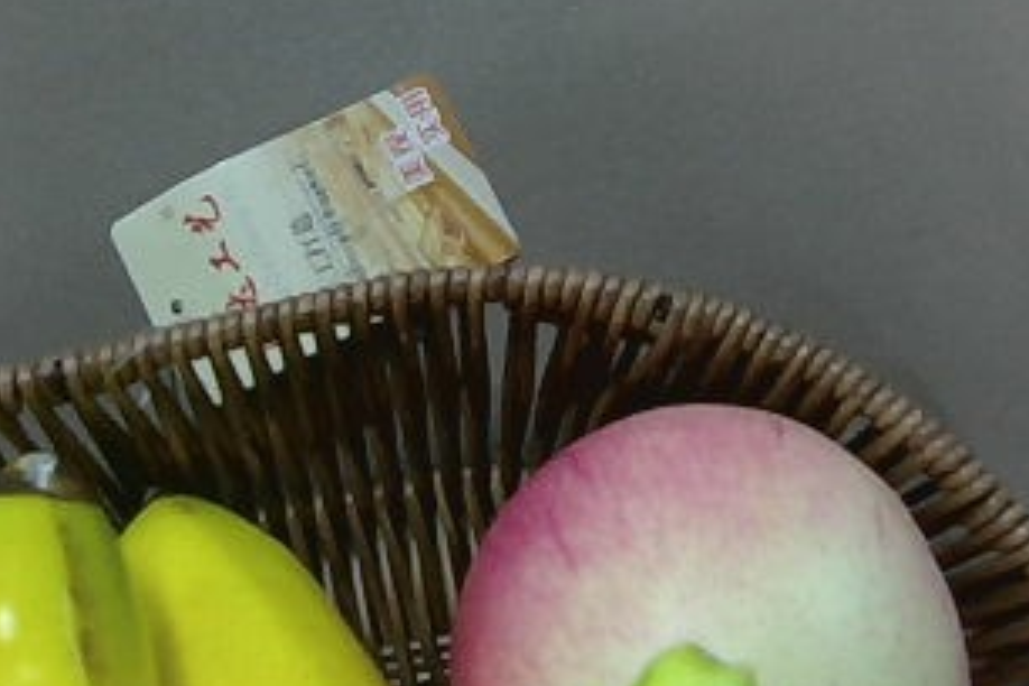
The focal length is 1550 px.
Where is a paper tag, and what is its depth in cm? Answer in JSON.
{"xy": [371, 193], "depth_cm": 31.2}
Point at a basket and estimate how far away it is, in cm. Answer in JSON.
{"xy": [371, 415], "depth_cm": 28.8}
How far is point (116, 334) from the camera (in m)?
0.316
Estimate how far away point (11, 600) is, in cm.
21.5
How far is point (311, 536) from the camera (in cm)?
30.0
